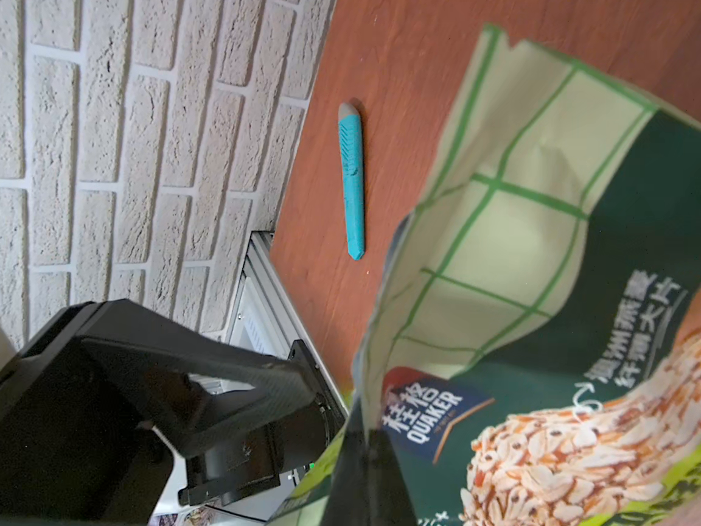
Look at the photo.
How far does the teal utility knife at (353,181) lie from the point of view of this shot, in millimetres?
Approximately 424mm.
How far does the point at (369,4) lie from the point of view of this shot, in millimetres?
Approximately 423mm.
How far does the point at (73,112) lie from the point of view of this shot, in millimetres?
Approximately 463mm.
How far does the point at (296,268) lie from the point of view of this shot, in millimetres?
Approximately 569mm.
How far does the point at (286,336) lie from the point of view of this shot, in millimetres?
Approximately 577mm.
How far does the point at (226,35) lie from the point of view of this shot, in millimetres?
Approximately 487mm.
